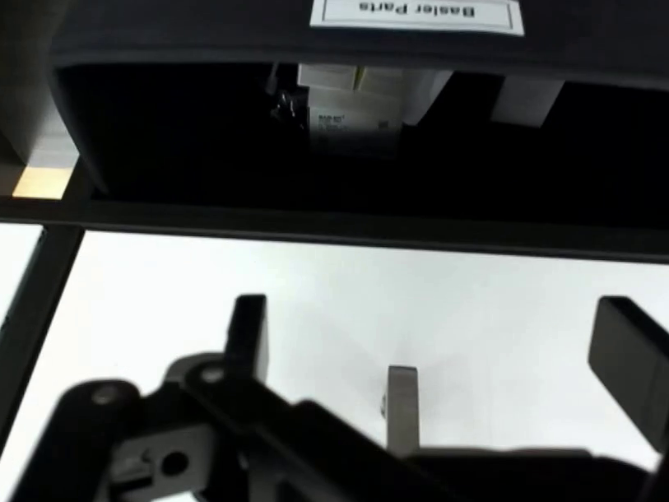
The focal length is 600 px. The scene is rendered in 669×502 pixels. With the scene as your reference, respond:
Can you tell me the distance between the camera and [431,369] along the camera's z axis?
0.263m

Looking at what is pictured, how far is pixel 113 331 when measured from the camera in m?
0.280

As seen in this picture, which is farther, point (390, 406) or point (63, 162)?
point (63, 162)

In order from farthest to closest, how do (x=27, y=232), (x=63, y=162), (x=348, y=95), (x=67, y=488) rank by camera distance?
(x=63, y=162) > (x=348, y=95) > (x=27, y=232) > (x=67, y=488)

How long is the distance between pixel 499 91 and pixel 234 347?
0.540 m

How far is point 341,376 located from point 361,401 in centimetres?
1.4

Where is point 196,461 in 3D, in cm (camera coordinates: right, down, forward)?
(-2.7, 4.0, 11.5)

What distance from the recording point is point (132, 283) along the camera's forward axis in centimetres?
29.4

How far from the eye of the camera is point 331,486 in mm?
80

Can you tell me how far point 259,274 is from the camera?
0.963ft

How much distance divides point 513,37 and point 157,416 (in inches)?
8.29

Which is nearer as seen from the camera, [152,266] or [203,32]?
[203,32]

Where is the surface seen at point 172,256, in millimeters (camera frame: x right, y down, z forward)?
(-82, 3, 302)

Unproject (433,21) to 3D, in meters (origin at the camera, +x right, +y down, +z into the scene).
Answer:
(0.041, -0.096, 0.254)

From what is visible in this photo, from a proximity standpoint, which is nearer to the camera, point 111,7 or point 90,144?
point 111,7

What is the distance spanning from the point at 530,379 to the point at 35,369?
0.721 ft

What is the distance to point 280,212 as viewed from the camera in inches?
12.29

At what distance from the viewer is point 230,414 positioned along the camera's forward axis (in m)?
0.102

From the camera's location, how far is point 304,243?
0.304 metres

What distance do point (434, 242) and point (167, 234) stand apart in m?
0.136

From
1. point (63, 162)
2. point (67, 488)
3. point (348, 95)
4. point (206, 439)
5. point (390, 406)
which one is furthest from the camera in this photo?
point (63, 162)

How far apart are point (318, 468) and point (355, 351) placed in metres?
0.187

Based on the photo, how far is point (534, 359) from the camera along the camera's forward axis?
26.5 centimetres
